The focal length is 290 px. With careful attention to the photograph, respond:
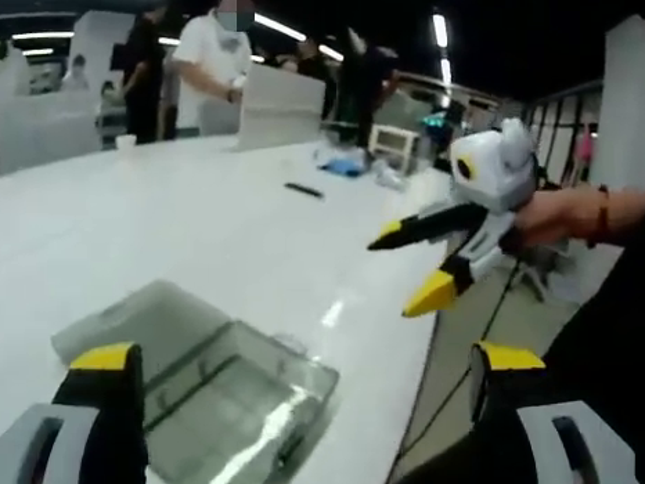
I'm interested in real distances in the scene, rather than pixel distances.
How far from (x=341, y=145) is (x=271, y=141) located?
52.1 centimetres

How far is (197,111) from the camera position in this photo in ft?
4.435

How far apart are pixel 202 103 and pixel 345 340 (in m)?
1.471

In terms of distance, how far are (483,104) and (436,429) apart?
572.4cm

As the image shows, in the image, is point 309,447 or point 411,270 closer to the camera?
point 309,447

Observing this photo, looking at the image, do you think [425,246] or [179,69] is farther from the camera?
[179,69]

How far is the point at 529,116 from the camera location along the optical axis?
14.244ft

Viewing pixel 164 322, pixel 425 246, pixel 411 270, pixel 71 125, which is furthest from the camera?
pixel 71 125

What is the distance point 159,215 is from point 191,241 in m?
0.126

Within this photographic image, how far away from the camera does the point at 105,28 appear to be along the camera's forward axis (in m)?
2.663

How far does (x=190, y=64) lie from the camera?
118.5cm

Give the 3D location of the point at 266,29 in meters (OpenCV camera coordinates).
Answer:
(-0.894, -3.542, 3.926)

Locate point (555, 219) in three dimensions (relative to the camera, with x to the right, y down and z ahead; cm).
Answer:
(23.2, -1.7, 22.3)

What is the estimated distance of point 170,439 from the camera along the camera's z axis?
0.180 meters

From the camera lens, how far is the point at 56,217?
408mm

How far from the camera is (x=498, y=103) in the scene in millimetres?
4564

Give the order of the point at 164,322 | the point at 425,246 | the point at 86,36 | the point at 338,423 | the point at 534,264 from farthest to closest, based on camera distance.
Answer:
the point at 86,36 → the point at 534,264 → the point at 425,246 → the point at 164,322 → the point at 338,423

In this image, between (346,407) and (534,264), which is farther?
(534,264)

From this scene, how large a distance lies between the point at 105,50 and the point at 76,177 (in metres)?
4.390

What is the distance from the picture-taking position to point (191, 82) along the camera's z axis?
4.051ft

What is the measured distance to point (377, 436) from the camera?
227 millimetres

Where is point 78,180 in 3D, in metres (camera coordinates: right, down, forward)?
(-0.669, -0.157, 0.588)

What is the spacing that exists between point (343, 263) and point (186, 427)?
359 mm
